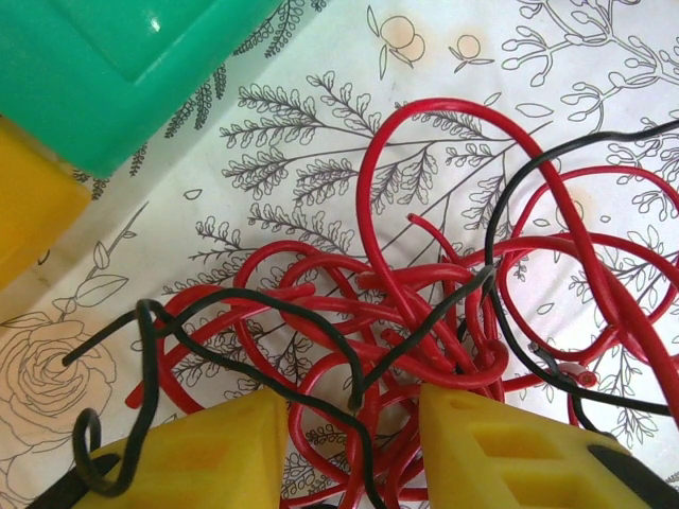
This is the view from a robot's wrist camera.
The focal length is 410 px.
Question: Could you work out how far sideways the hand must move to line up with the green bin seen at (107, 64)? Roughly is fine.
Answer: left 4 cm

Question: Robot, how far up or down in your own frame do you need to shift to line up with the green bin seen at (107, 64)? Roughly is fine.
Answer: up 7 cm

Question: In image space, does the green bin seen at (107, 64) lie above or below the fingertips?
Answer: above

